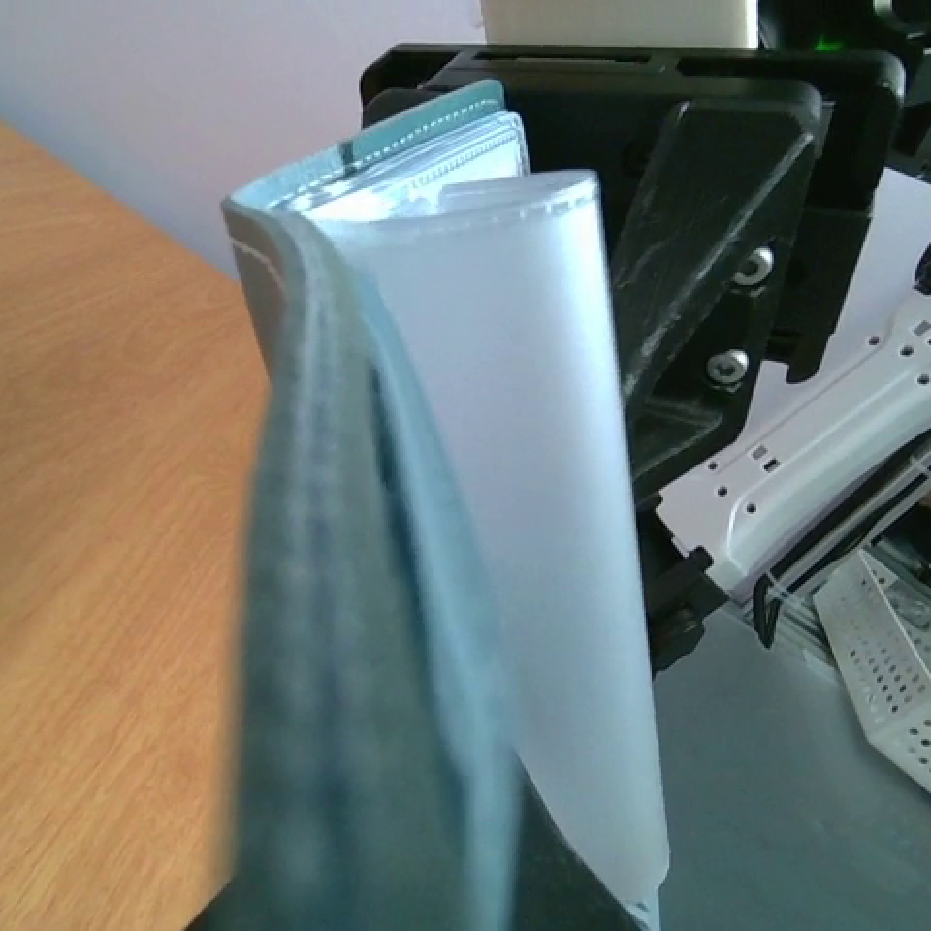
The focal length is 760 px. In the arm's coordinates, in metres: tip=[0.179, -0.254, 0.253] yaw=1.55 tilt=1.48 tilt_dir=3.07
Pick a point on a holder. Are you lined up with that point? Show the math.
Holder: at (361, 642)
Spot straight below the gripper: (417, 729)
Offset right in the picture ~ -0.018 m
Offset up in the picture ~ -0.011 m (measured parallel to the ground, though from here the point appears above the landing spot)
Picture right, in the arm's axes = (cos(yaw), sin(yaw)) = (cos(1.55), sin(1.55)) = (0.021, 1.000)
Picture up, in the arm's axes = (-sin(yaw), cos(yaw)) = (-1.000, 0.021)
Move = offset right * picture right + offset up * picture up = -0.018 * (0.021, 1.000) + (-0.011) * (-1.000, 0.021) = (0.011, -0.018) m
Goal = tip + move = (0.179, -0.254) + (0.011, -0.018) = (0.190, -0.272) m
Length of the move = sqrt(0.011**2 + (-0.018)**2) = 0.021 m
Lined up (within 0.02 m)? 0.021 >= 0.02, so no
